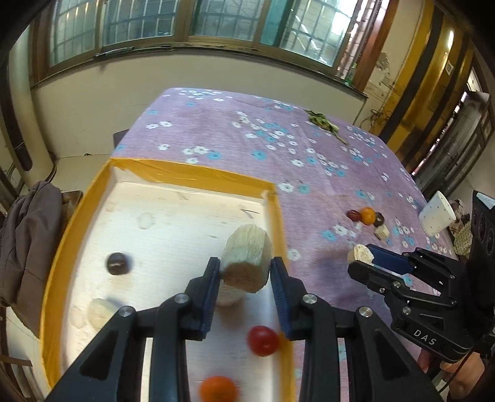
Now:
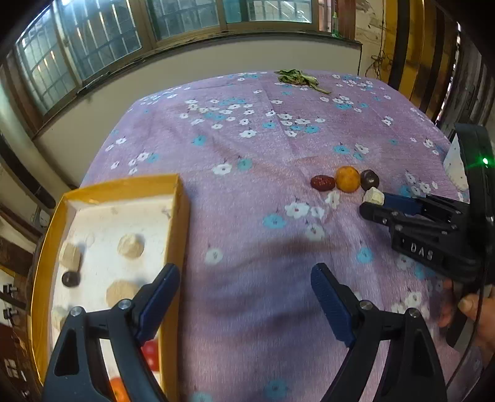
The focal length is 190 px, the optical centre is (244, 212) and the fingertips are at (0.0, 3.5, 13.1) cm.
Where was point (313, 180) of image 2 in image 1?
[349, 212]
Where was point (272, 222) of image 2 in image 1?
[327, 236]
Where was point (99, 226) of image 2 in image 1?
[160, 208]
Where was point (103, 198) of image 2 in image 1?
[164, 179]
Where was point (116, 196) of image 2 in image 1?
[182, 181]
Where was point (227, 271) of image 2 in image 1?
[304, 266]
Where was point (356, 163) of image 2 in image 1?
[370, 206]
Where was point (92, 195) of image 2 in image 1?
[151, 171]
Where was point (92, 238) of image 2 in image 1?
[151, 219]
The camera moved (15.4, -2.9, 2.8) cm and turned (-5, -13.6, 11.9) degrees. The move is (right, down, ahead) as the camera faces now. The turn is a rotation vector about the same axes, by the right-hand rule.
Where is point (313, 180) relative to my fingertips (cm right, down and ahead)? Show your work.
Match in image 1: (349, 212)
Lens distortion: too large to triangulate
Depth ≈ 20.7 cm
Right of the camera ≈ 7.9 cm
Down from the camera ≈ -3.8 cm
From the fingertips = (right, down, depth) - fingertips = (7.9, -3.8, 20.7) - (0.0, 3.5, 13.1) = (7.9, -7.3, 7.6) cm
Would closing now pinch that exact spot? no
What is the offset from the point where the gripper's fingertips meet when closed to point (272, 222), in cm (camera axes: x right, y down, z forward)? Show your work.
Match in image 1: (327, 236)
Lens distortion: too large to triangulate
Depth ≈ 19.7 cm
Right of the camera = (x - centre x) · depth / focal length = (272 - 244) · 19.7 / 190 = 2.9 cm
Down from the camera = (y - centre y) · depth / focal length = (222 - 212) · 19.7 / 190 = 1.0 cm
From the fingertips = (right, down, depth) - fingertips = (2.9, 1.0, 19.7) - (0.0, 3.5, 13.1) = (2.9, -2.5, 6.6) cm
Would closing now pinch that exact spot? no
